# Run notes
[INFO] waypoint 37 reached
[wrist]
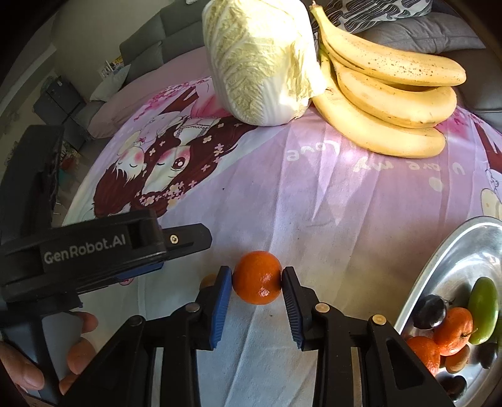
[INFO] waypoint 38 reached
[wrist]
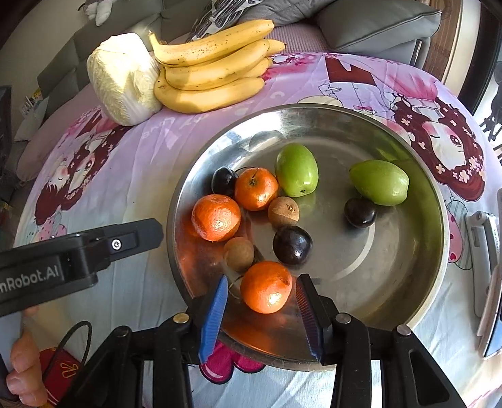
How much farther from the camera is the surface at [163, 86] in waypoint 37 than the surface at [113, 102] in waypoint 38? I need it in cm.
30.1 centimeters.
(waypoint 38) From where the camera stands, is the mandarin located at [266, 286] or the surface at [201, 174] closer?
The mandarin located at [266, 286].
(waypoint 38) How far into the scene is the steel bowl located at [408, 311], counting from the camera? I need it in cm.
Approx. 9.7 centimeters.
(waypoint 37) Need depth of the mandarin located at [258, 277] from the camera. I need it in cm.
Approx. 11.5 centimeters.
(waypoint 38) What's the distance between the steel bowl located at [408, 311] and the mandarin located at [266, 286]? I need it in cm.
Approx. 10.2 centimeters.
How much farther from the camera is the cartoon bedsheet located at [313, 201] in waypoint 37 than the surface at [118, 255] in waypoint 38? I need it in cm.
6.2 centimeters.
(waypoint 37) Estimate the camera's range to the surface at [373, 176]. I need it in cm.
Approx. 14.7 centimeters.
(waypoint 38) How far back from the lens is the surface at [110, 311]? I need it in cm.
Approx. 16.0 centimeters.
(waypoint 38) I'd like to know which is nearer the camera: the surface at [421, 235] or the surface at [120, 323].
The surface at [421, 235].
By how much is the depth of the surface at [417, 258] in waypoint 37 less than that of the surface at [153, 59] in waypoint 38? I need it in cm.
13.9 centimeters.
